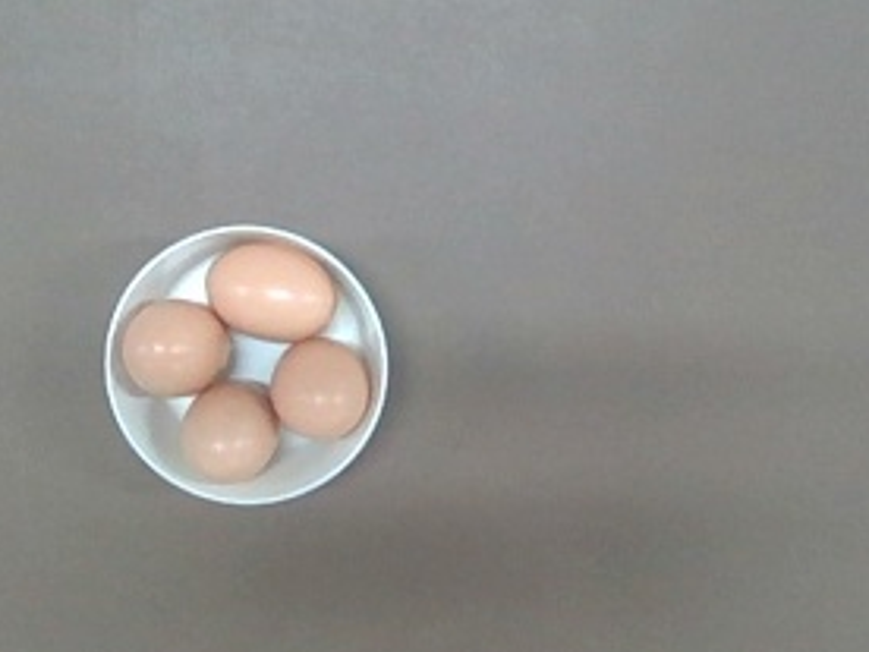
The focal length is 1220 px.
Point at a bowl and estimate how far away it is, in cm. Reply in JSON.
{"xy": [174, 278], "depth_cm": 53.9}
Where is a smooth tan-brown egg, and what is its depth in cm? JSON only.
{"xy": [322, 388], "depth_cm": 51.1}
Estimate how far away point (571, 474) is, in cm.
56.7
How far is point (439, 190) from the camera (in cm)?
55.1
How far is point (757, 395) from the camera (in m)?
0.562
